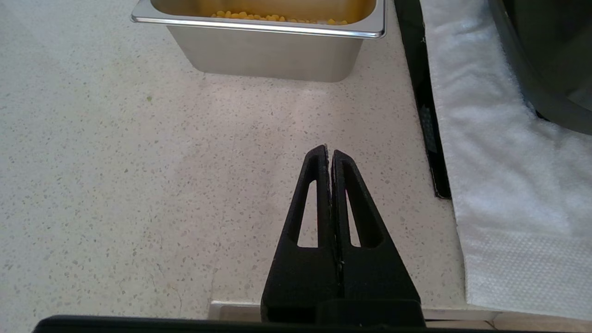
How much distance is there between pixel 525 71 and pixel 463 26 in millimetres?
142

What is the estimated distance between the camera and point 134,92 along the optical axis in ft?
1.182

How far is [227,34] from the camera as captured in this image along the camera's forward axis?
0.295m

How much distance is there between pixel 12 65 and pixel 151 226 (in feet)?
1.056

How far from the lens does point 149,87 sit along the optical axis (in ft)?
1.193

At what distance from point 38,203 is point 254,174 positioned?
218 mm

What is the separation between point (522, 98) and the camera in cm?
33.1

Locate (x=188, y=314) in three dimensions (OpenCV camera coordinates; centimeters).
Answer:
(-9.0, 11.8, 24.6)

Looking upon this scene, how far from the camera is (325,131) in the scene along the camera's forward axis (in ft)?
1.068

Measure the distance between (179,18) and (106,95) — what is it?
0.155 m

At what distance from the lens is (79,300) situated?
25.3 centimetres

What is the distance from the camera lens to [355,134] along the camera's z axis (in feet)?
1.058

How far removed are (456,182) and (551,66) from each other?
129 millimetres

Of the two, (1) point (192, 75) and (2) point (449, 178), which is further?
(1) point (192, 75)

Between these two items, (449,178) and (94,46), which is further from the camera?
(94,46)

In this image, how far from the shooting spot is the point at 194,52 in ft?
1.084

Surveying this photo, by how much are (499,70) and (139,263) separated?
1.436 feet

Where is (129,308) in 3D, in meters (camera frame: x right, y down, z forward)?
(-0.141, 0.115, 0.249)

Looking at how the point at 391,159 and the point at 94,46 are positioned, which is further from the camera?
the point at 94,46

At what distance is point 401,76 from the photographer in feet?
1.184

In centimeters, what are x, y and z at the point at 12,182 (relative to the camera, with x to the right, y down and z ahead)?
(-29.7, 1.2, 30.8)
